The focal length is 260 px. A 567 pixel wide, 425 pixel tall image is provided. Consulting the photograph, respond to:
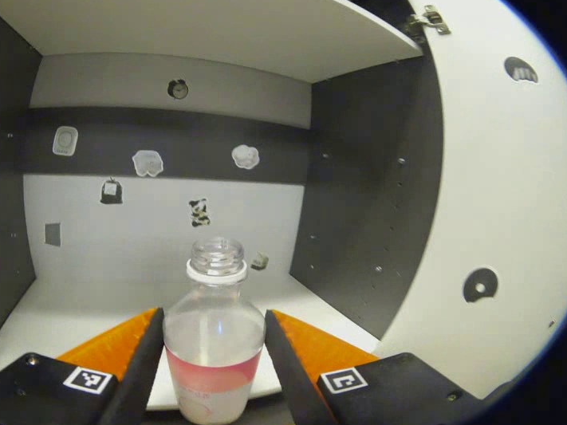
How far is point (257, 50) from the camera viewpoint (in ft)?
1.023

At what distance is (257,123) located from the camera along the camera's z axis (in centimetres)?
41.3

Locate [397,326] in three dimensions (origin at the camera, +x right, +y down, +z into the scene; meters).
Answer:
(0.152, 0.156, 0.267)

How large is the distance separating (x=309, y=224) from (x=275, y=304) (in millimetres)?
177

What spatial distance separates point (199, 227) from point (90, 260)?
0.198 meters

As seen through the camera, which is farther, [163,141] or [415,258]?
[163,141]

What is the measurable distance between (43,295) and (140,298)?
16.0 cm

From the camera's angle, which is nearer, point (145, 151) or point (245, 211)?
point (145, 151)

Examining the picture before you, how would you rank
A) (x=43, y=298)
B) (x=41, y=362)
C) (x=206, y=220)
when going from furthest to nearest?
(x=206, y=220), (x=43, y=298), (x=41, y=362)

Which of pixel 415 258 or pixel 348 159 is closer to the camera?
pixel 415 258

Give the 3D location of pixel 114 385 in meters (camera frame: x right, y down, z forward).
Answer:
(-0.052, 0.071, 0.054)

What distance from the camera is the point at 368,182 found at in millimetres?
357

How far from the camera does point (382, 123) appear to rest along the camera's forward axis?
0.327 m

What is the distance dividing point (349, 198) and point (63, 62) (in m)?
0.513

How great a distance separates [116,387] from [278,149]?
44.4cm

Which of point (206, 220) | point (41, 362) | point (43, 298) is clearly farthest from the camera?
point (206, 220)

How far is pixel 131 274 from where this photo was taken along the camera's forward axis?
1.181 feet

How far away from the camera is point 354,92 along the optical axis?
1.206 ft

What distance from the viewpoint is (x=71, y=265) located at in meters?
0.300

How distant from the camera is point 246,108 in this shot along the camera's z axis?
39.5 cm

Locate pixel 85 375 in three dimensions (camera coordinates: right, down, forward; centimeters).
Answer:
(-6.1, 6.7, 5.0)

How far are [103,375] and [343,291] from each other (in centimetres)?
36.5

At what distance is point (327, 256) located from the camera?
0.426m
